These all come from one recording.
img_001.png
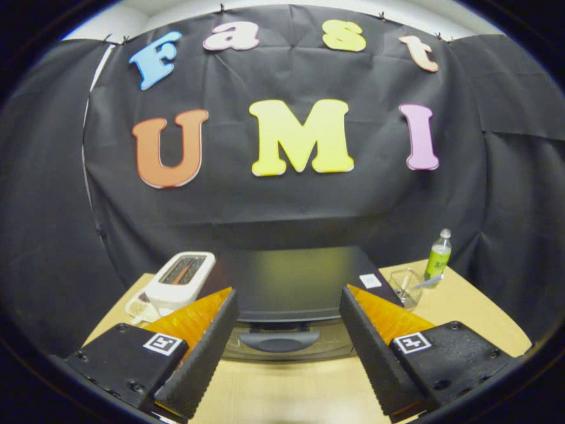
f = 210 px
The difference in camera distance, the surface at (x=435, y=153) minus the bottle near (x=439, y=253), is nine inches.
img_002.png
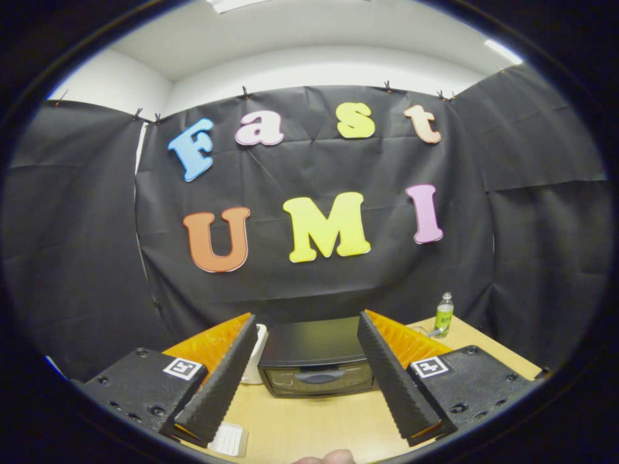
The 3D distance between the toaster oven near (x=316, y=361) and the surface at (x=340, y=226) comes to twenty-four inches.
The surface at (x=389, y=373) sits three inches from the camera.
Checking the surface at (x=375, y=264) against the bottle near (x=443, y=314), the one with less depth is the bottle near (x=443, y=314).
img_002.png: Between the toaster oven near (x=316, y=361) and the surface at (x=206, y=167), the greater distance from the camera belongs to the surface at (x=206, y=167).
